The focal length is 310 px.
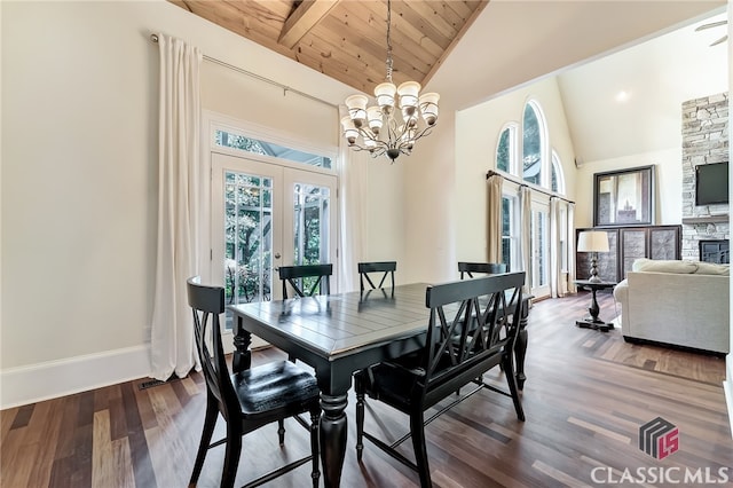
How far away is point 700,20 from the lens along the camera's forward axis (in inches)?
103

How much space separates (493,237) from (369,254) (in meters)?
1.95

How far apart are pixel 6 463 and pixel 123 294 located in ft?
4.04

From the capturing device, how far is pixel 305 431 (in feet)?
6.29

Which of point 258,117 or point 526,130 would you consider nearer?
point 258,117

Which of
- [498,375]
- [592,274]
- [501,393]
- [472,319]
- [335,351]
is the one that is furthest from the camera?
[592,274]

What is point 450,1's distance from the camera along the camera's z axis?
3635 mm

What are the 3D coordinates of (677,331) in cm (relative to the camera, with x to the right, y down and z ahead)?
(326, 92, 326)

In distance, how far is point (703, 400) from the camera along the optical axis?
7.32 ft

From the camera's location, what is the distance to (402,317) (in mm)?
1708

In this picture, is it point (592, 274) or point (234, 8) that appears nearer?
point (234, 8)

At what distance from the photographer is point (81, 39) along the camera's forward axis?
7.93 feet

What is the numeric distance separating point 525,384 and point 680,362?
69.9 inches

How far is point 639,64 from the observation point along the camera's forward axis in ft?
21.3

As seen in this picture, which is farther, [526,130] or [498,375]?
[526,130]

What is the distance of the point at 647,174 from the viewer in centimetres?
734

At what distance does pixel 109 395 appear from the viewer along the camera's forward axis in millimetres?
2305

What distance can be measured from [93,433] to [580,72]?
386 inches

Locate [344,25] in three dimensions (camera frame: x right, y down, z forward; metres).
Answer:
(-0.25, -2.47, 3.52)

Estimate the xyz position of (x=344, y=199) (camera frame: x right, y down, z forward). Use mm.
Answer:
(-288, -569, 4008)

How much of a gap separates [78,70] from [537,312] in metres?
6.27

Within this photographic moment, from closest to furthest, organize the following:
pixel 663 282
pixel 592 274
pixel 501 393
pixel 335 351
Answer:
pixel 335 351, pixel 501 393, pixel 663 282, pixel 592 274

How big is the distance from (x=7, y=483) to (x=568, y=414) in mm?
3072
